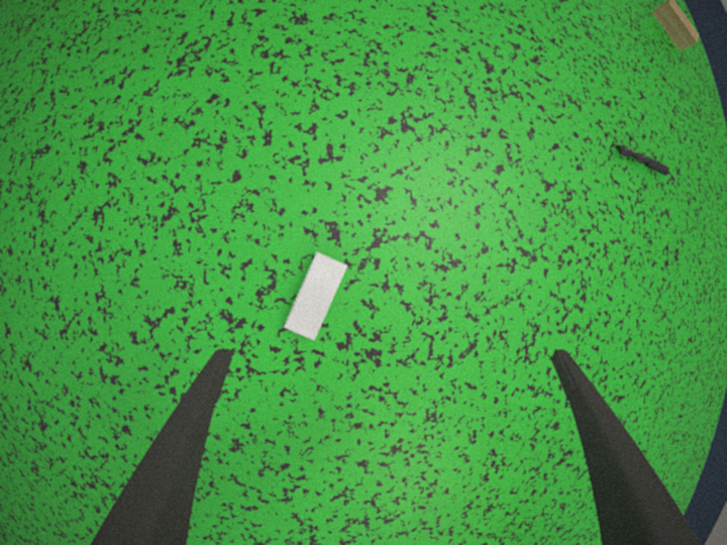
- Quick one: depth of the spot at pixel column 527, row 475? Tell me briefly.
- 27 cm, roughly.
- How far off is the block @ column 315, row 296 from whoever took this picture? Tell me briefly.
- Around 22 cm.
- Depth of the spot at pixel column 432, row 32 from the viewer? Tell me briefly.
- About 24 cm.
